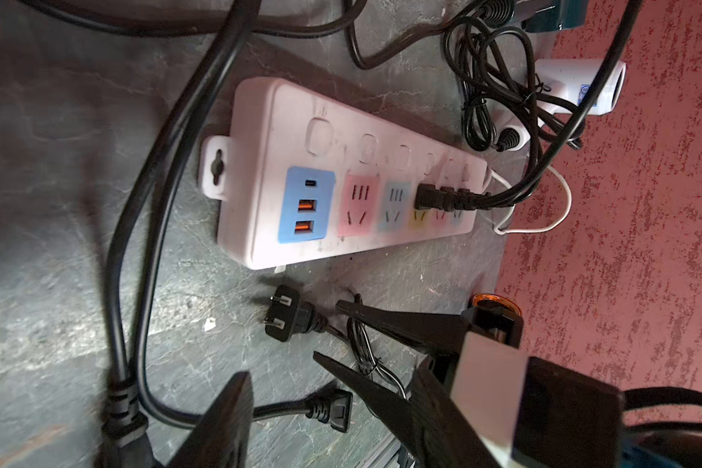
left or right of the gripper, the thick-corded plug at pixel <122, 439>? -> left
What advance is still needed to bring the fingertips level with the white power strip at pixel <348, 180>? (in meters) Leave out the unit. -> 0.101
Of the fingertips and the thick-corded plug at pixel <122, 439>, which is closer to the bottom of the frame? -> the thick-corded plug at pixel <122, 439>
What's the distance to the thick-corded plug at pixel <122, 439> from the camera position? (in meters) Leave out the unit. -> 0.125
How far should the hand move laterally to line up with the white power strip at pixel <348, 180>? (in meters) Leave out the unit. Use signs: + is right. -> +0.009
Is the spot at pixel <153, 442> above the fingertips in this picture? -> no
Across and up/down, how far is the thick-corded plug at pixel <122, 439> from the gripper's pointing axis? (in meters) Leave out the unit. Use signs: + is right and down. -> [-0.083, +0.045]
